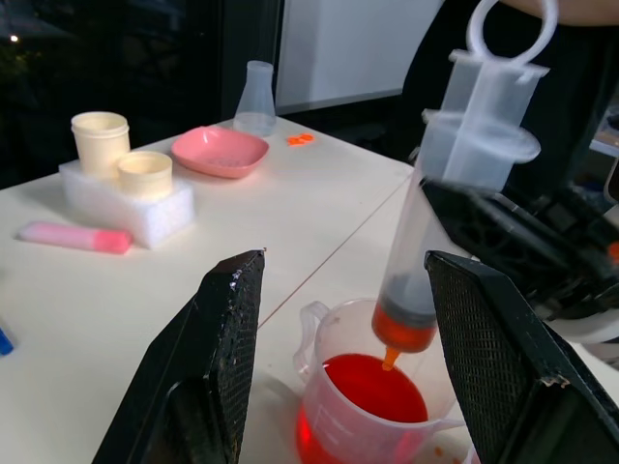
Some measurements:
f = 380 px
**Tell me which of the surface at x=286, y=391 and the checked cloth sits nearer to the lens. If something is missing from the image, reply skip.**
skip

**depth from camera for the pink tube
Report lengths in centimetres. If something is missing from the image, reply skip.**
41.7 centimetres

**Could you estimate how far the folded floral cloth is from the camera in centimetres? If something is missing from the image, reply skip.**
skip

